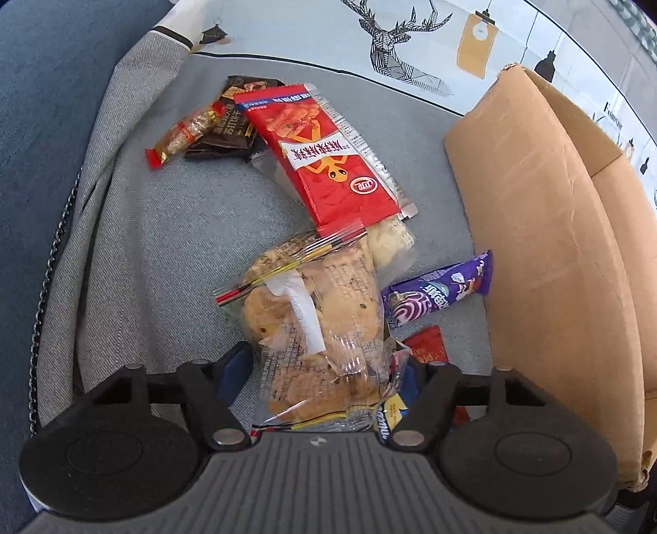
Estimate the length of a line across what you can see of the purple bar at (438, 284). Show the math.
True size: about 2.7 cm
Edge pixels: (433, 270), (446, 307)
Size in pixels = sqrt((446 - 433)^2 + (307 - 270)^2) = 39 px
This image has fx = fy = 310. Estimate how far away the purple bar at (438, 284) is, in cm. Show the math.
Depth = focal length * true size / size in pixels = 310 * 2.7 / 39 = 21.5 cm
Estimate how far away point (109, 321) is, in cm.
13.0
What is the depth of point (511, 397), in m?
0.076
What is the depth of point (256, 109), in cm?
19.8
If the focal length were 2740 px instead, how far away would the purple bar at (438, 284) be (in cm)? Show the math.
Depth = focal length * true size / size in pixels = 2740 * 2.7 / 39 = 189.7 cm
